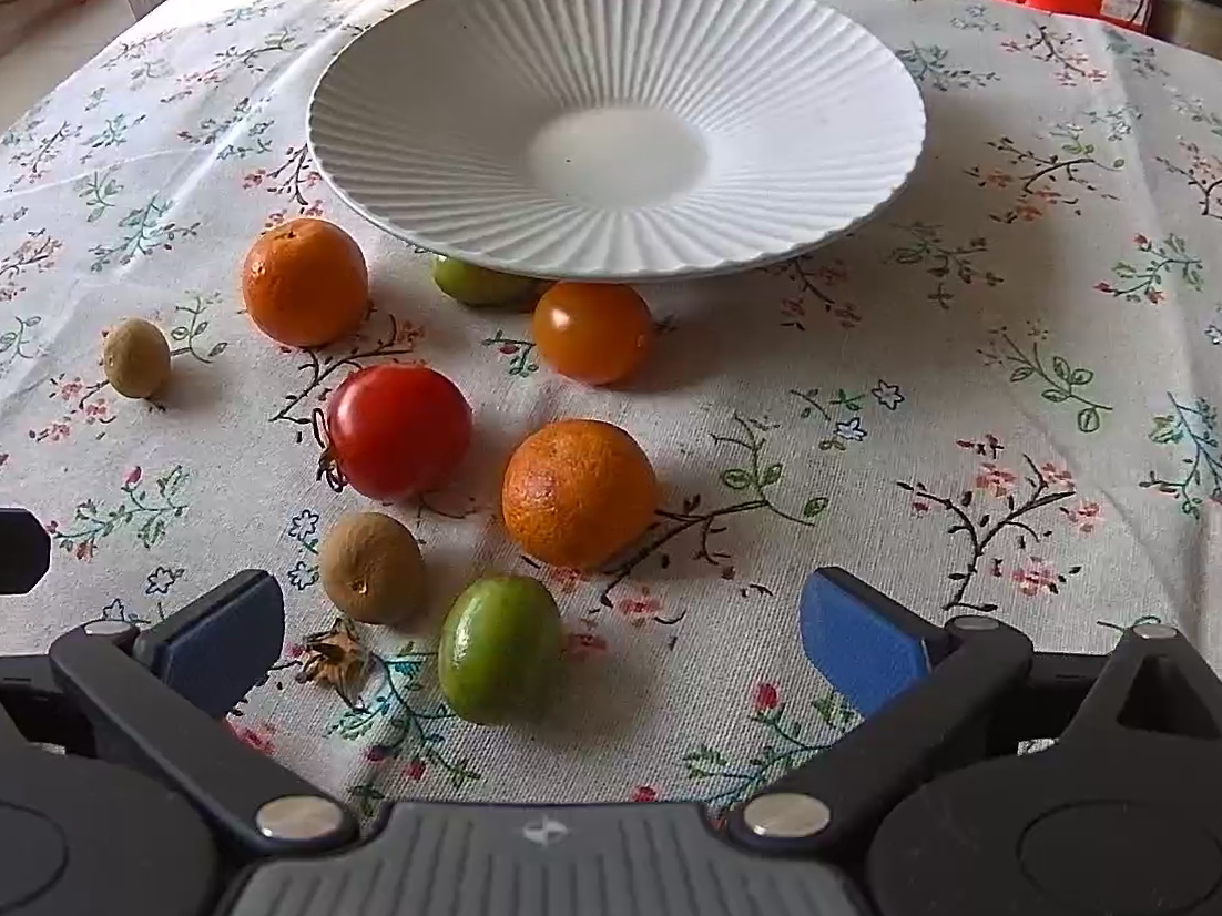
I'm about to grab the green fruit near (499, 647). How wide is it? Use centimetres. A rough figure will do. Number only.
3
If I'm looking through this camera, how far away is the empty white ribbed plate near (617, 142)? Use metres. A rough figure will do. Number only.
0.29
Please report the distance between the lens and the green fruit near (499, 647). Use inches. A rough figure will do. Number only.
6
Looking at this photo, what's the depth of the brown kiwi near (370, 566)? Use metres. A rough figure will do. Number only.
0.18
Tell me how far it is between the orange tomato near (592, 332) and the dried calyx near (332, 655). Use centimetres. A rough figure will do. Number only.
11
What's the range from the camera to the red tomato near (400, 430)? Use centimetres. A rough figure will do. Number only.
20
